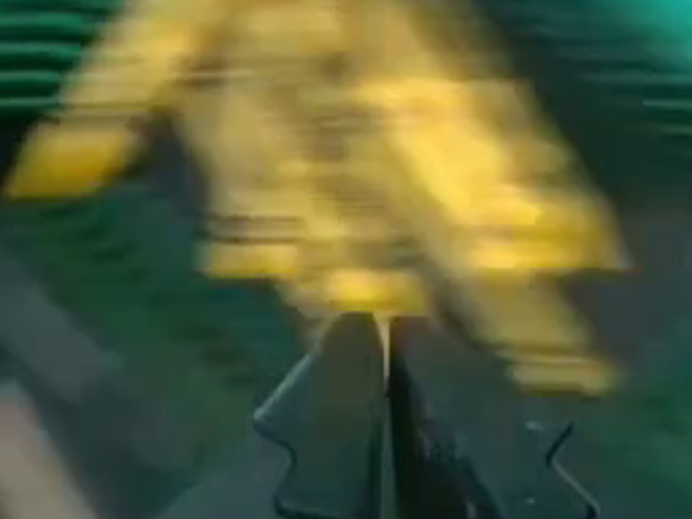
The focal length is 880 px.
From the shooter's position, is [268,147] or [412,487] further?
[268,147]

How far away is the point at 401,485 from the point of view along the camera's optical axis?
3.77 inches

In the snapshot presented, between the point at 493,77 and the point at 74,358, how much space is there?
105 mm

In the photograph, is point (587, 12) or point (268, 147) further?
point (268, 147)

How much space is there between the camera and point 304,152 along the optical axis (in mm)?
195

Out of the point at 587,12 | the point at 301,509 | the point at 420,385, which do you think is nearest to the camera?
the point at 301,509

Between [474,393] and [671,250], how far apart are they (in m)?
0.11

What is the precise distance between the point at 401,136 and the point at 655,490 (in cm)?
12.9

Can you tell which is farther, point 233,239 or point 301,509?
point 233,239

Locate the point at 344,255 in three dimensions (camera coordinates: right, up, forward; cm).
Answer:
(-0.1, 0.1, 19.9)

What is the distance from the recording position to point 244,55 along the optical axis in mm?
192

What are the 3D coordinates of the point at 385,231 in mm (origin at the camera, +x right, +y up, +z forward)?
(8, 7, 195)

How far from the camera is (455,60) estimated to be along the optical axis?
180 mm

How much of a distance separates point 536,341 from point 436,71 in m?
0.06

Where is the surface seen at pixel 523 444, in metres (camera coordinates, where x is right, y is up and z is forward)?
(0.014, -0.015, 0.073)

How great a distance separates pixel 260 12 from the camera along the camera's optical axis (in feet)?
0.62

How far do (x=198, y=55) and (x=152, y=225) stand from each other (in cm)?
4.2

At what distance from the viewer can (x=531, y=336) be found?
192 millimetres

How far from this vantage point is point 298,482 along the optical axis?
0.07 meters

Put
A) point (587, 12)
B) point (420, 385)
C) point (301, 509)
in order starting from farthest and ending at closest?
1. point (587, 12)
2. point (420, 385)
3. point (301, 509)

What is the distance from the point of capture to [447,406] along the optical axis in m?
0.08

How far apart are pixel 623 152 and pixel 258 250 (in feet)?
0.27

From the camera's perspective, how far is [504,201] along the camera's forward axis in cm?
18.6
